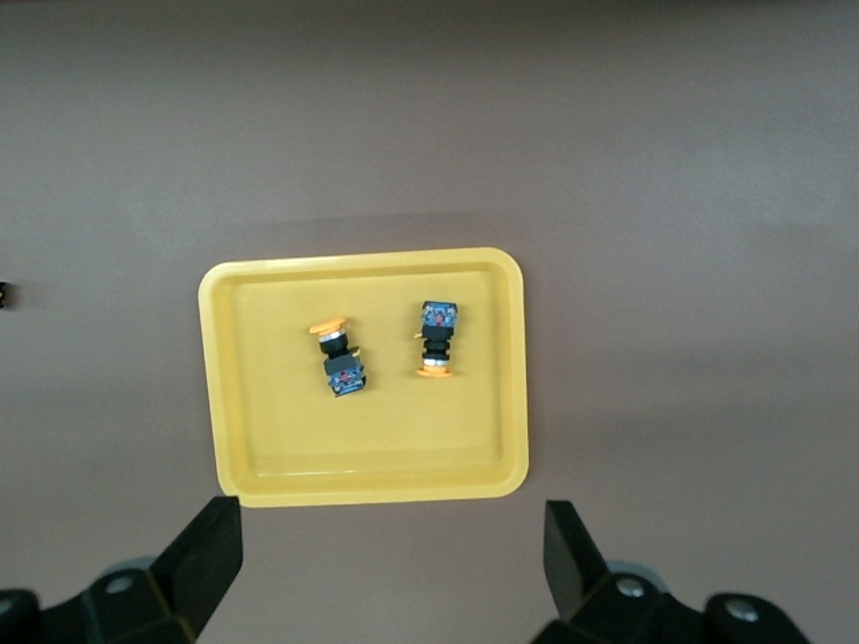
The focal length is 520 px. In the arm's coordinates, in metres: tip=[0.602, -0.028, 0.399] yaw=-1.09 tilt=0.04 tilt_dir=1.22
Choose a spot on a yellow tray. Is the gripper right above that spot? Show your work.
Yellow tray: at (412, 436)
Where the gripper would land: (430, 351)
Offset right in the image ≈ -0.022 m
Offset up in the image ≈ -0.100 m
Image right, in the arm's axes = (cos(yaw), sin(yaw)) = (cos(-1.09), sin(-1.09)) = (0.462, -0.887)
Image up, in the arm's axes = (-sin(yaw), cos(yaw)) = (0.887, 0.462)
Move = offset right * image right + offset up * image up = -0.022 * (0.462, -0.887) + (-0.100) * (0.887, 0.462) = (-0.099, -0.027) m
Target = tip + move = (0.602, -0.028) + (-0.099, -0.027) = (0.503, -0.055) m
Distance to move = sqrt((-0.099)^2 + (-0.027)^2) = 0.103 m
Lined up (within 0.02 m)? 0.103 >= 0.02, so no
